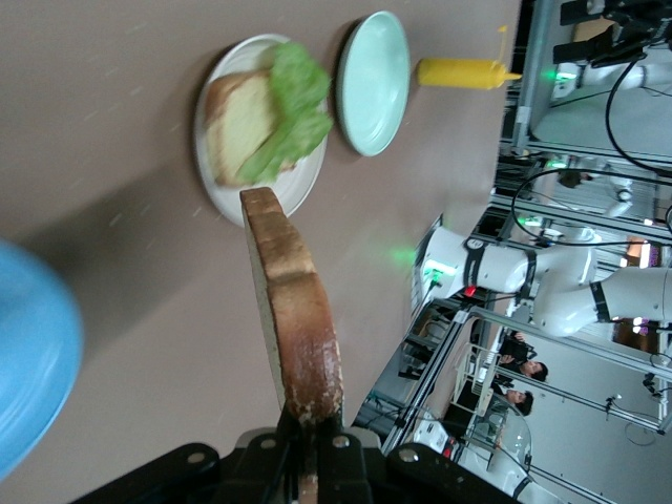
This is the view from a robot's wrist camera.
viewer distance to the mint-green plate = 641 mm
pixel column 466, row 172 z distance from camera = 1264 mm
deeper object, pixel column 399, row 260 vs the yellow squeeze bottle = pixel column 399, row 260
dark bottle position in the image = can't see any dark bottle
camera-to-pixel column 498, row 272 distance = 1006 mm
